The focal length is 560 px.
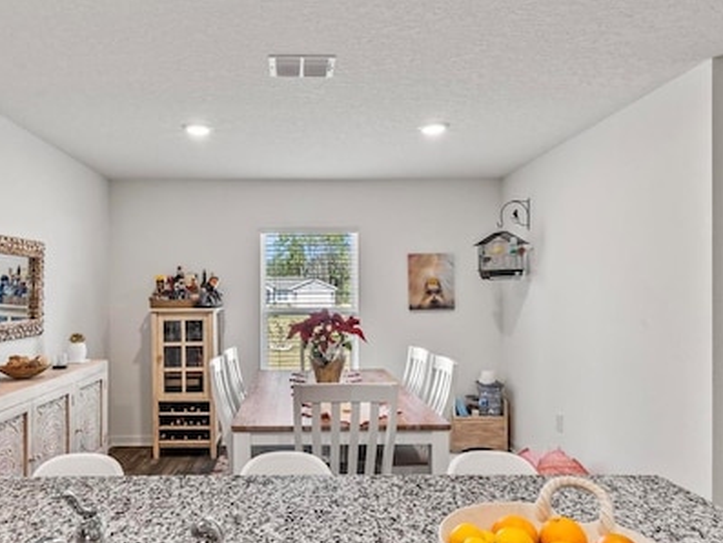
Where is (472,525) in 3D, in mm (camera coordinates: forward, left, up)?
(1072, -205, -479)

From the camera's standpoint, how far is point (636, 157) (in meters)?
3.23

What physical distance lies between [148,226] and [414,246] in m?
2.47

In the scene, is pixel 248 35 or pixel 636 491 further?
pixel 248 35

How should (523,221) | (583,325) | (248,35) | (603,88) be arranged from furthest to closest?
1. (523,221)
2. (583,325)
3. (603,88)
4. (248,35)

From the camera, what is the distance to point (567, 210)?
4.09m

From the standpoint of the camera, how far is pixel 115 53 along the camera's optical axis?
230 cm

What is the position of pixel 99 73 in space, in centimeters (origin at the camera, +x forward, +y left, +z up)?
(251, 122, 92)

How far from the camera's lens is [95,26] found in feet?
6.76

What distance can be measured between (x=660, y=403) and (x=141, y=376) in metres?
4.05

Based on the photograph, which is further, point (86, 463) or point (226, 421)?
point (226, 421)

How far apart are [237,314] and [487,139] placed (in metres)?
2.66

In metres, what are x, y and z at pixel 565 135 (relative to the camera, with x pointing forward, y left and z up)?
(3.95, -1.35, 0.91)

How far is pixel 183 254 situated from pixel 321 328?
2316 mm

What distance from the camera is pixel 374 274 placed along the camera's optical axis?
5.28 m

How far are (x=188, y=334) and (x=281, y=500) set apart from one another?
3465 mm

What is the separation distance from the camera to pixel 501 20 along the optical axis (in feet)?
7.20

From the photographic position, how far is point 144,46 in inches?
88.5

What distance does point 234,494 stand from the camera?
4.60 feet

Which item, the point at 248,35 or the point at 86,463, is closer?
the point at 86,463

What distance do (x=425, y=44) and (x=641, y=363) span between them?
80.0 inches

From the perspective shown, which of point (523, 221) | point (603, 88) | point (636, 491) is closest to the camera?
point (636, 491)

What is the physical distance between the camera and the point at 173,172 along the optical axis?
15.3ft
